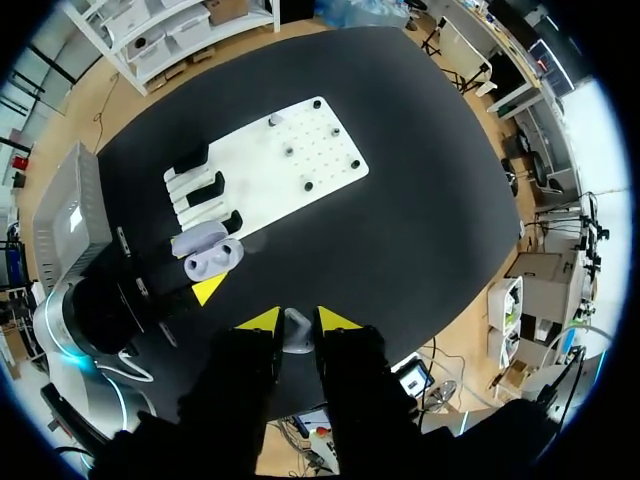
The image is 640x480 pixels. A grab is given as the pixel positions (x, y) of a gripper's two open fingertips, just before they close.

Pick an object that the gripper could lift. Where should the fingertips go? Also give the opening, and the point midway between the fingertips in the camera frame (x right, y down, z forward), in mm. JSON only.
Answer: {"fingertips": [[205, 181], [216, 206]], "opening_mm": 43, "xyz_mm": [-139, -57, 279]}

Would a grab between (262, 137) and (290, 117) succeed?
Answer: Yes

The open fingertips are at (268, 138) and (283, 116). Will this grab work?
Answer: Yes

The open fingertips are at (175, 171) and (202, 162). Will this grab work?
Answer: No

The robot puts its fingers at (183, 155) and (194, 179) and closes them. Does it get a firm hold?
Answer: Yes

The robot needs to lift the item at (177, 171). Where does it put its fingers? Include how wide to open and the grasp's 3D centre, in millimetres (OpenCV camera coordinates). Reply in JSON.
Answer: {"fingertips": [[174, 178], [218, 146]], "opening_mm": 84, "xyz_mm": [-170, -108, 277]}

